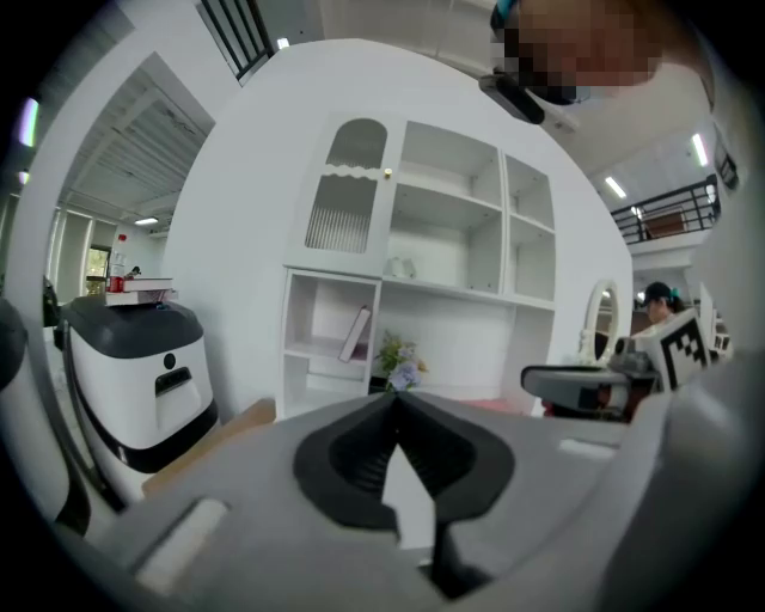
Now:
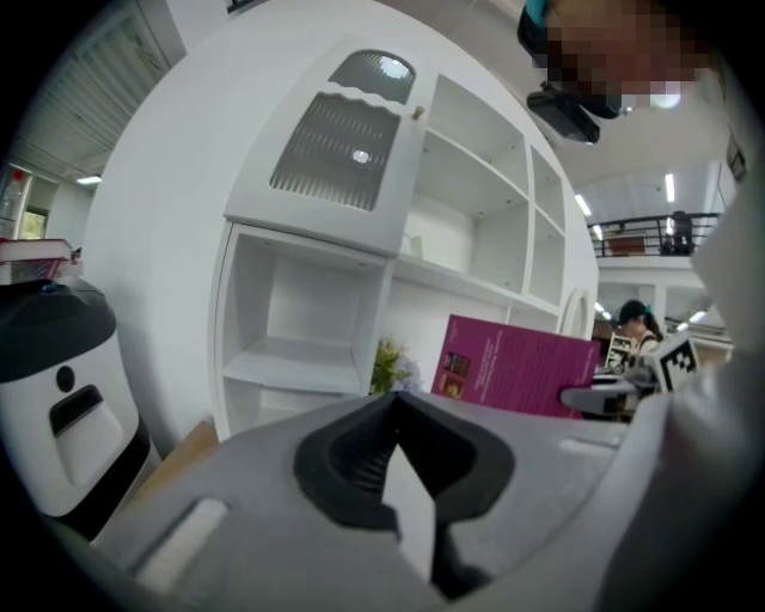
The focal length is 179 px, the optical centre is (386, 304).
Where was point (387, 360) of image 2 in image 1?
[395, 350]
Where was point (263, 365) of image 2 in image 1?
[308, 349]
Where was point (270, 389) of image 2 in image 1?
[314, 374]
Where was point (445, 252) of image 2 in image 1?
[442, 265]
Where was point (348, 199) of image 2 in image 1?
[349, 247]
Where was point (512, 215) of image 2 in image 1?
[493, 225]
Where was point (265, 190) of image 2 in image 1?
[303, 249]
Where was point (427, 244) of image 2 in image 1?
[420, 262]
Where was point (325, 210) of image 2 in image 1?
[337, 257]
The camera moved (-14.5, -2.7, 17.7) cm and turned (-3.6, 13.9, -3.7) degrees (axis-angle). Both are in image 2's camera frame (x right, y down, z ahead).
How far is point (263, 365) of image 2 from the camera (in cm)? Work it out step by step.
Same point in image 1: (308, 349)
Lens distortion: too large to triangulate
Estimated depth ≈ 30.4 cm
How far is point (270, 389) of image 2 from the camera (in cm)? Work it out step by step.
Same point in image 1: (314, 374)
Lens distortion: too large to triangulate
Estimated depth ≈ 48.1 cm
